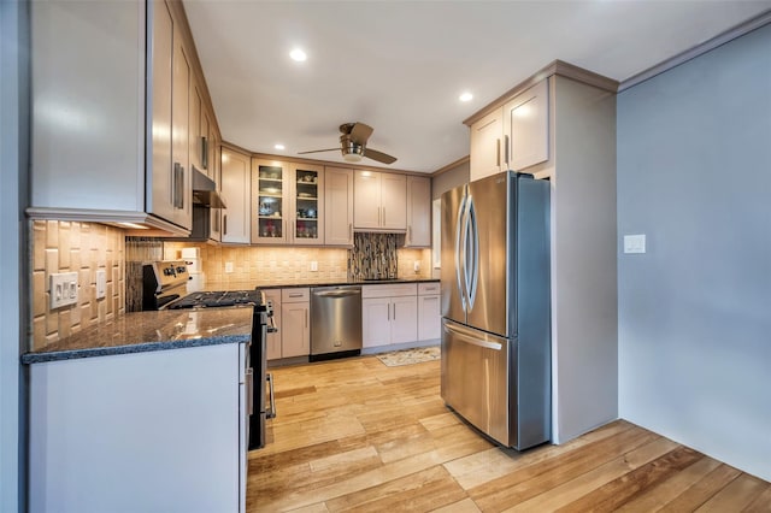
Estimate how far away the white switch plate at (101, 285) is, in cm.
147.0
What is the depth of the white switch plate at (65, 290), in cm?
115.6
